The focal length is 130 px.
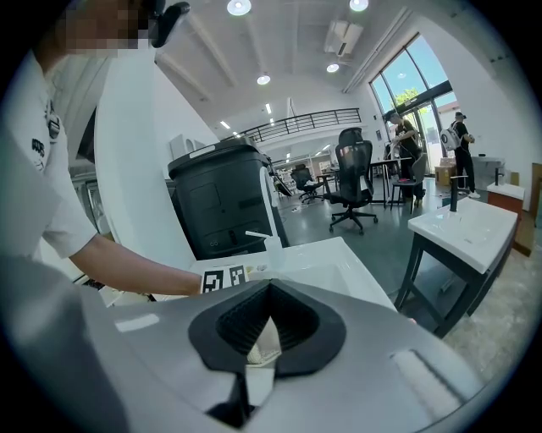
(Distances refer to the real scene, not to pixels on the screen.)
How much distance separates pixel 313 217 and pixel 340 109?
19.433 feet

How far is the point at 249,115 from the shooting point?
4.774 metres

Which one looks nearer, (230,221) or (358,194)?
(230,221)

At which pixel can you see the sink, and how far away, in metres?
[339, 262], 0.357 metres

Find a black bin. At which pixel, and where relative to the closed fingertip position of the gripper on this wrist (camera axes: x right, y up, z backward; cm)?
(224,203), offset (-22.7, 12.5, -51.6)

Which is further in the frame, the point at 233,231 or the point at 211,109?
the point at 211,109

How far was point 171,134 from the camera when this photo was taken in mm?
1488

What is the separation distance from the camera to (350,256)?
363 millimetres

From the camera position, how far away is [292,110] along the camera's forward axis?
4.652m

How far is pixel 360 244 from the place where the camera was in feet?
3.738

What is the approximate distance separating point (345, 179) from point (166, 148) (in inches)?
94.60

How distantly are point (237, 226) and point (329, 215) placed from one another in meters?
1.916

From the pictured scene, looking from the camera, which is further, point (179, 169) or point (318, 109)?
point (318, 109)

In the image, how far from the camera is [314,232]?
172.1 cm

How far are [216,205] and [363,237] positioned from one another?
4.810ft

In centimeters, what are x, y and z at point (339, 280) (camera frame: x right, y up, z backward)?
(18.8, -17.4, -30.7)

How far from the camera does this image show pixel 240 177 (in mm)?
615

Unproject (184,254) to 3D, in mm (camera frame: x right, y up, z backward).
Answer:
(-428, -185, -545)

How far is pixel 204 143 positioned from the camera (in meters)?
2.348
